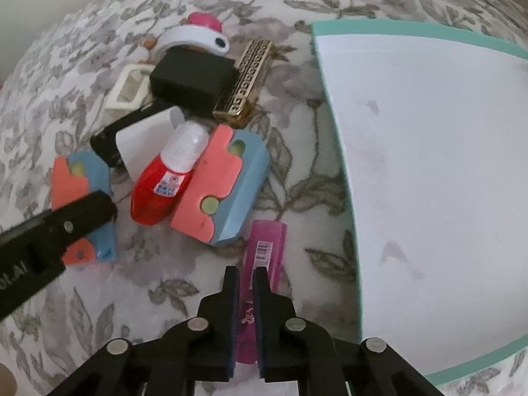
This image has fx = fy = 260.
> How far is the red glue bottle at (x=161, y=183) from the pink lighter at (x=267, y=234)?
64 mm.
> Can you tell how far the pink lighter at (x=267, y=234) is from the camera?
139 mm.
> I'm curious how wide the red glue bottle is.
24 mm.
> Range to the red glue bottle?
137 mm.
